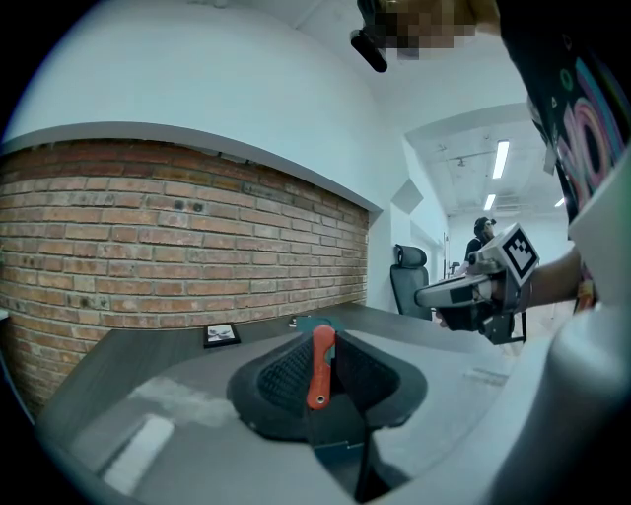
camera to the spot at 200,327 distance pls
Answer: 41.4 cm.
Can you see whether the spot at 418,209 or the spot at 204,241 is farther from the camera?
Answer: The spot at 418,209.
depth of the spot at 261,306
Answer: 58.6 cm.
